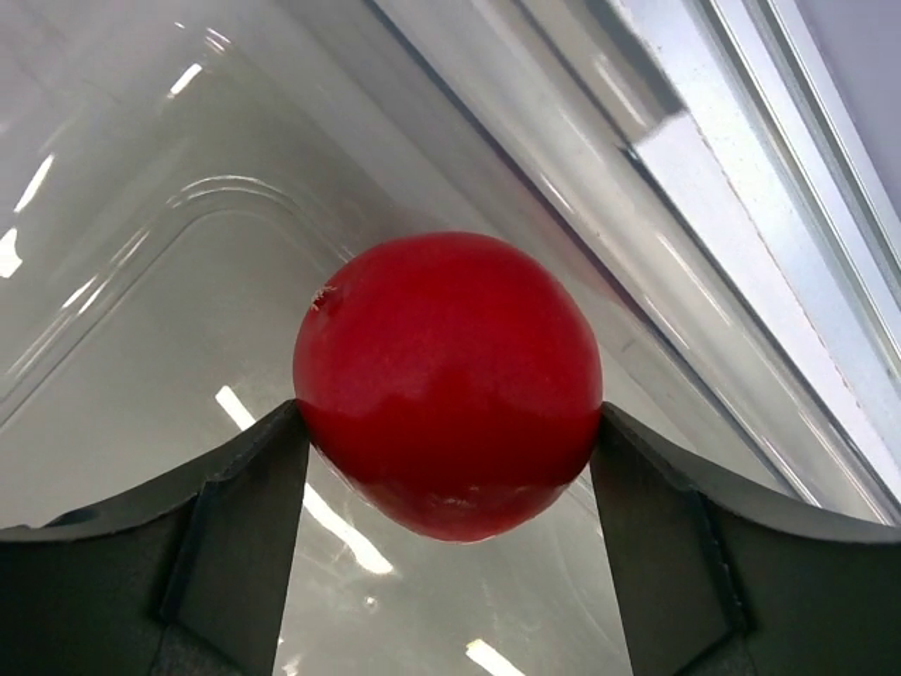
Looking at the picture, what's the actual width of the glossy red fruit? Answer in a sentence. The true width of the glossy red fruit is 7.3 cm.
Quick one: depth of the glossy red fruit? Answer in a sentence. The photo places the glossy red fruit at a depth of 11.3 cm.
